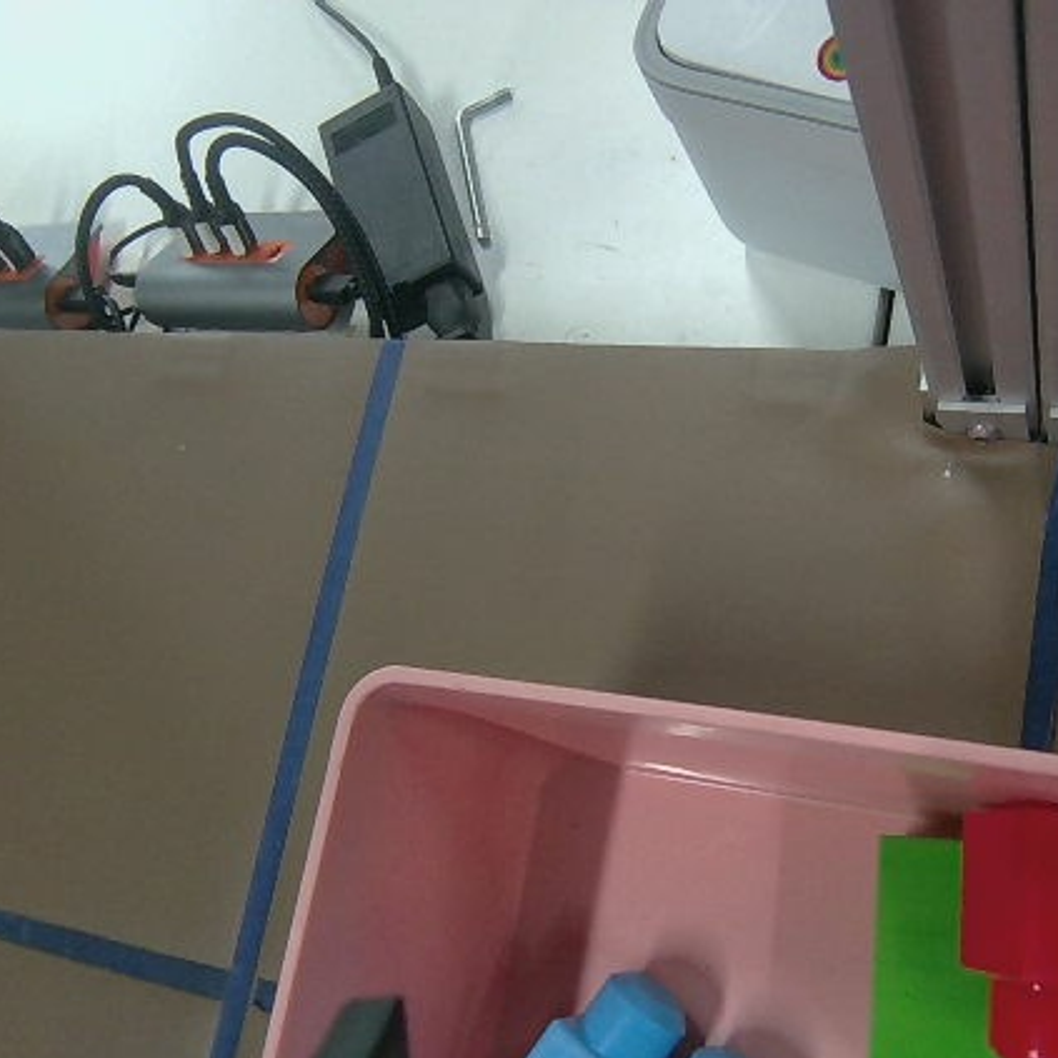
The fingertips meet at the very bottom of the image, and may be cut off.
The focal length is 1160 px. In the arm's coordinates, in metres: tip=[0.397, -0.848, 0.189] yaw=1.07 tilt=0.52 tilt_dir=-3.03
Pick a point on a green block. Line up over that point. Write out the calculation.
Green block: at (929, 1019)
Spot straight below the gripper: (909, 1006)
Offset right in the picture ≈ 0.005 m
Offset up in the picture ≈ -0.003 m
Picture right, in the arm's axes = (cos(yaw), sin(yaw)) = (cos(1.07), sin(1.07)) = (0.480, 0.877)
Picture up, in the arm's axes = (-sin(yaw), cos(yaw)) = (-0.877, 0.480)
Move = offset right * picture right + offset up * picture up = 0.005 * (0.480, 0.877) + (-0.003) * (-0.877, 0.480) = (0.005, 0.003) m
Target = tip + move = (0.397, -0.848) + (0.005, 0.003) = (0.402, -0.845) m
Distance to move = sqrt(0.005^2 + 0.003^2) = 0.006 m
Lined up already (within 0.02 m)? 0.006 < 0.02, so yes
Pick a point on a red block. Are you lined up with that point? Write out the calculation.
Red block: at (1056, 876)
Spot straight below the gripper: (909, 1006)
Offset right in the picture ≈ 0.040 m
Offset up in the picture ≈ 0.029 m
Picture right, in the arm's axes = (cos(yaw), sin(yaw)) = (cos(1.07), sin(1.07)) = (0.480, 0.877)
Picture up, in the arm's axes = (-sin(yaw), cos(yaw)) = (-0.877, 0.480)
Move = offset right * picture right + offset up * picture up = 0.040 * (0.480, 0.877) + 0.029 * (-0.877, 0.480) = (-0.006, 0.049) m
Target = tip + move = (0.397, -0.848) + (-0.006, 0.049) = (0.391, -0.799) m
Distance to move = sqrt((-0.006)^2 + 0.049^2) = 0.049 m
Lined up (within 0.02 m)? 0.049 >= 0.02, so no
